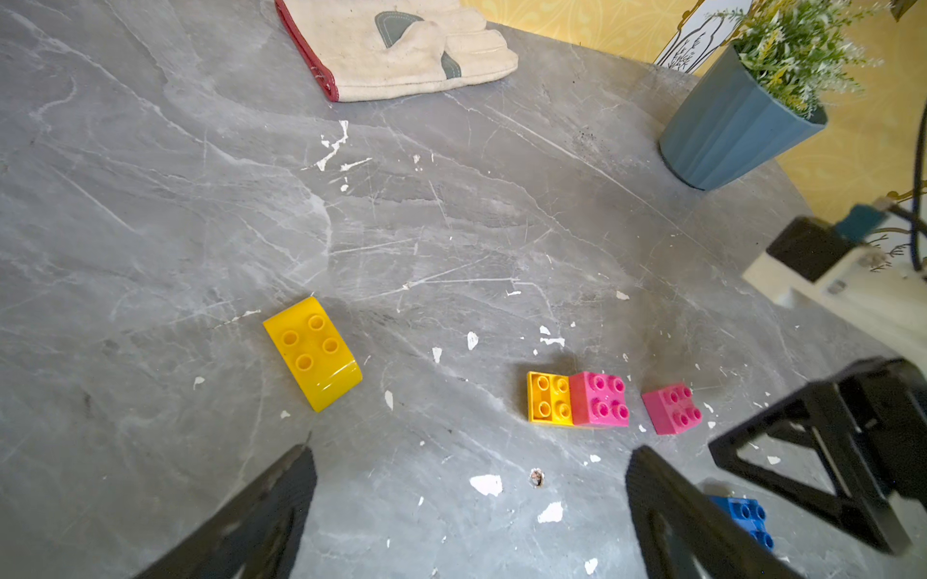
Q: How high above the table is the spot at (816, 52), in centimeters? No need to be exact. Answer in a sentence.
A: It's 16 cm up.
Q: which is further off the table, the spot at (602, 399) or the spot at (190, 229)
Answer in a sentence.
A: The spot at (602, 399) is higher.
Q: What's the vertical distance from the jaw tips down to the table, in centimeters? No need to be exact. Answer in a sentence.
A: The tips are 12 cm up.
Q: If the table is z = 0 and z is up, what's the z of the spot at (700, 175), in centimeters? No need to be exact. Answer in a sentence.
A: It's 2 cm up.
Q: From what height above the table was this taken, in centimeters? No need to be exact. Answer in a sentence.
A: The camera is at 23 cm.
